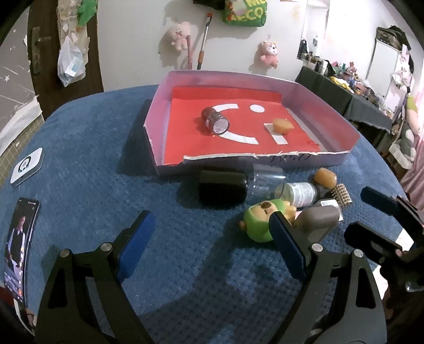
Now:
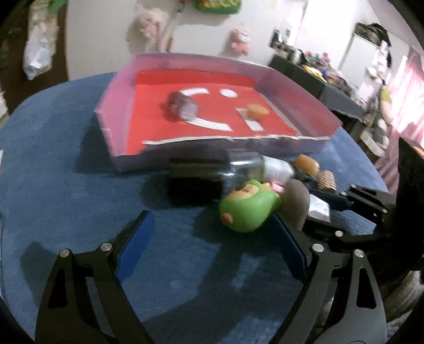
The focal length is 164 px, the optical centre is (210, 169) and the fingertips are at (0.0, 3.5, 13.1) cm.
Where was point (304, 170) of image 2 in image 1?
[323, 183]
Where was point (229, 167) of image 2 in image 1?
[254, 178]
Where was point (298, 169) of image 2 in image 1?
[318, 182]
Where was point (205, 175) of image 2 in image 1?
[233, 182]
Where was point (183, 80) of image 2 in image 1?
[215, 96]
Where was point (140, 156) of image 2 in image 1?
[179, 164]
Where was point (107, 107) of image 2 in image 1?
[149, 121]
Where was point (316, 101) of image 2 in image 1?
[338, 115]
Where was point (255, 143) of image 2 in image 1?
[278, 159]
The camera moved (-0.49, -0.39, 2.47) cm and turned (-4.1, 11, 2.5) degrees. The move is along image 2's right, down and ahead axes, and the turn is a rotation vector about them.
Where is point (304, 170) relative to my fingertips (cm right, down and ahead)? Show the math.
In image 1: (323, 183)
Lens distortion: too large to triangulate
Depth by eye ~ 17.5 cm
Right of the camera ~ 11.4 cm
Down from the camera ~ 0.1 cm
Offset = (right, down, depth) - fingertips = (11.4, 0.1, 17.5) - (0.0, 3.5, 13.1) = (11.4, -3.4, 4.4) cm
If I closed now, would that point be between the fingertips? no
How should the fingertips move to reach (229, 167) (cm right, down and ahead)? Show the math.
In image 1: (254, 178)
Lens distortion: small
With the camera's turn undone = (254, 178) rotated by (4.1, -11, -2.5) degrees = (222, 165)
Shift in x = 222 - 229 = -7 px, too small to triangulate
Depth by eye ~ 12.8 cm
Right of the camera = (x - centre x) * depth / focal length = (229 - 210) * 12.8 / 164 = 1.5 cm
Down from the camera = (y - centre y) * depth / focal length = (167 - 169) * 12.8 / 164 = -0.2 cm
Offset = (right, down, depth) - fingertips = (1.5, -0.2, 12.8) - (0.0, 3.5, 13.1) = (1.5, -3.7, -0.3) cm
If I closed now, would that point be between the fingertips? no
